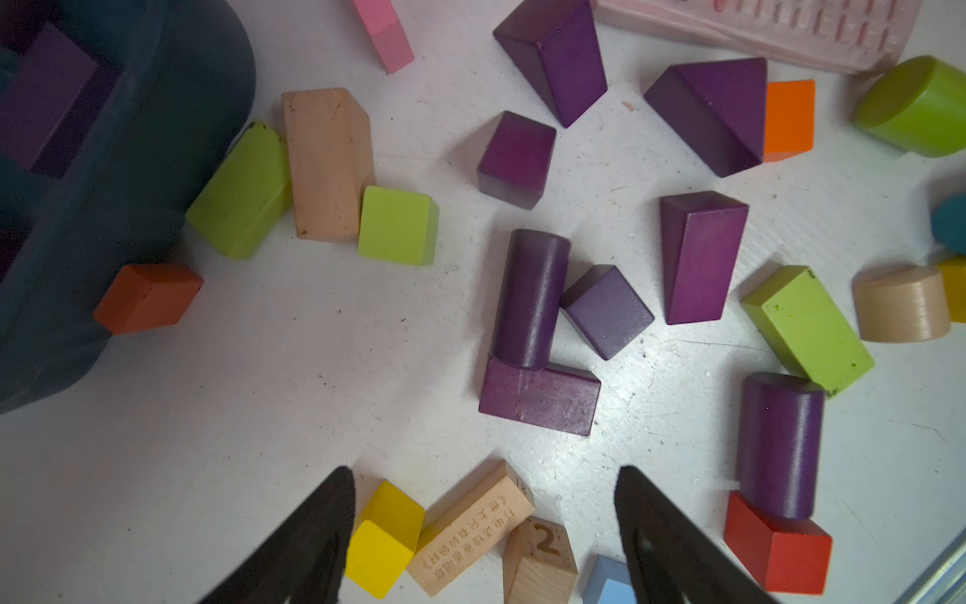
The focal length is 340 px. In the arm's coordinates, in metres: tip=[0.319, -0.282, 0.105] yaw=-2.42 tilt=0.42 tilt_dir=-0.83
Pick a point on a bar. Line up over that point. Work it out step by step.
Bar: pixel (538, 400)
Where the gripper would land: (486, 396)
Offset right in the picture ≈ 0.026 m
Offset up in the picture ≈ -0.002 m
Picture right, in the arm's axes = (cos(yaw), sin(yaw)) = (cos(-2.42), sin(-2.42)) = (-0.751, -0.661)
Picture up, in the arm's axes = (-sin(yaw), cos(yaw)) = (0.661, -0.751)
Move = offset right · picture right + offset up · picture up = 0.026 · (-0.751, -0.661) + (-0.002) · (0.661, -0.751) = (-0.021, -0.016) m
Target = tip + move = (0.319, -0.282) + (-0.021, -0.016) = (0.298, -0.298) m
Length of the move = √((-0.021)² + (-0.016)²) = 0.026 m
Already lined up (within 0.02 m)? 0.026 ≥ 0.02, so no
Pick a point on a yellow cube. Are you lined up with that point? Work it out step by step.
Yellow cube: pixel (386, 538)
Where the gripper would land: (486, 396)
Offset right in the picture ≈ -0.048 m
Offset up in the picture ≈ -0.060 m
Picture right, in the arm's axes = (cos(yaw), sin(yaw)) = (cos(-2.42), sin(-2.42)) = (-0.751, -0.661)
Picture up, in the arm's axes = (-sin(yaw), cos(yaw)) = (0.661, -0.751)
Move = offset right · picture right + offset up · picture up = -0.048 · (-0.751, -0.661) + (-0.060) · (0.661, -0.751) = (-0.004, 0.077) m
Target = tip + move = (0.319, -0.282) + (-0.004, 0.077) = (0.315, -0.205) m
Length of the move = √((-0.004)² + 0.077²) = 0.077 m
Lined up (within 0.02 m)? 0.077 ≥ 0.02, so no
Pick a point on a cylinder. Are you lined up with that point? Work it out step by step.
Cylinder: pixel (533, 297)
Where the gripper would land: (486, 396)
Offset right in the picture ≈ 0.022 m
Offset up in the picture ≈ 0.047 m
Picture right, in the arm's axes = (cos(yaw), sin(yaw)) = (cos(-2.42), sin(-2.42)) = (-0.751, -0.661)
Picture up, in the arm's axes = (-sin(yaw), cos(yaw)) = (0.661, -0.751)
Move = offset right · picture right + offset up · picture up = 0.022 · (-0.751, -0.661) + 0.047 · (0.661, -0.751) = (0.015, -0.050) m
Target = tip + move = (0.319, -0.282) + (0.015, -0.050) = (0.334, -0.332) m
Length of the move = √(0.015² + (-0.050)²) = 0.052 m
Lined up (within 0.02 m)? 0.052 ≥ 0.02, so no
